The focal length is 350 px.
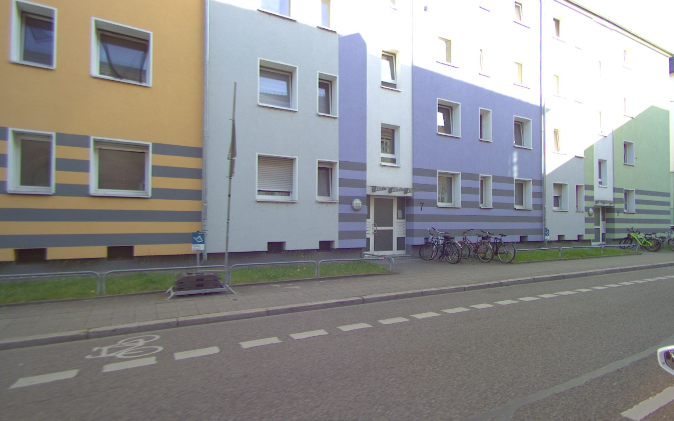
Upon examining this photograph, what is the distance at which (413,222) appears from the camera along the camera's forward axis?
42.6 feet

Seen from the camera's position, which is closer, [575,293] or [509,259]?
[575,293]

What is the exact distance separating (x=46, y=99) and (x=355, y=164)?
8.28 meters

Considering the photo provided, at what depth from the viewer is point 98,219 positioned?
27.2 ft

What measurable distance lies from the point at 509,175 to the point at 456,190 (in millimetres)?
3262

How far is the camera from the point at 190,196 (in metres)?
9.38

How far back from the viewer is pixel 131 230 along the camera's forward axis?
28.4 ft

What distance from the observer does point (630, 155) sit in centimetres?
2092

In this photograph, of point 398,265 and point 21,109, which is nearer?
point 21,109

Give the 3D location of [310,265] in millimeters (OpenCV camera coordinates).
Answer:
(-795, 1392, 9529)

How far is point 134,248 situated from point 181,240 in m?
1.10

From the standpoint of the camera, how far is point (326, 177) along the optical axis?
39.3ft

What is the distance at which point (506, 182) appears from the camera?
50.8ft

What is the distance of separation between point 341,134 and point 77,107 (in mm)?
7107

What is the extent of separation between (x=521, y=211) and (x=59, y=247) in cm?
1691

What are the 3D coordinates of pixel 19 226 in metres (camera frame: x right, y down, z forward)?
(-7.02, 0.28, 7.57)

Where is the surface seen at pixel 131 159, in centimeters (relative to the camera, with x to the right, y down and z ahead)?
(-543, -134, 901)

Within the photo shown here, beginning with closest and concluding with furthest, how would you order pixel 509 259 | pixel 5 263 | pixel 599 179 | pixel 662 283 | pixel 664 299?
pixel 664 299, pixel 5 263, pixel 662 283, pixel 509 259, pixel 599 179

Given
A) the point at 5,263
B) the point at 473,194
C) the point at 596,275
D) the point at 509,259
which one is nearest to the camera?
the point at 5,263

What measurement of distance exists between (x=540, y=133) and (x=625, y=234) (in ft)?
27.2

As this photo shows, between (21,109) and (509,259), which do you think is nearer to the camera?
(21,109)

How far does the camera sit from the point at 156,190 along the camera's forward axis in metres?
8.94

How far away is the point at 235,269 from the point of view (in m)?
8.56
